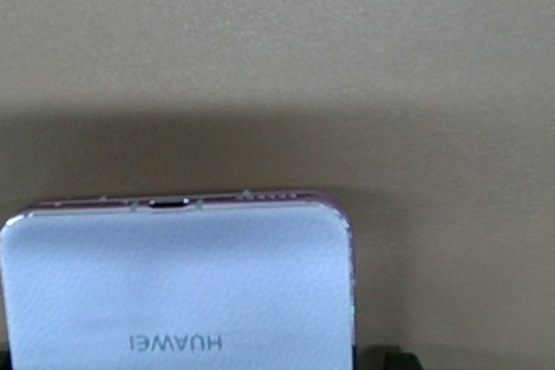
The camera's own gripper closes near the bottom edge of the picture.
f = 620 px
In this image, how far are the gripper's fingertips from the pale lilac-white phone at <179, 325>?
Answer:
1.7 inches
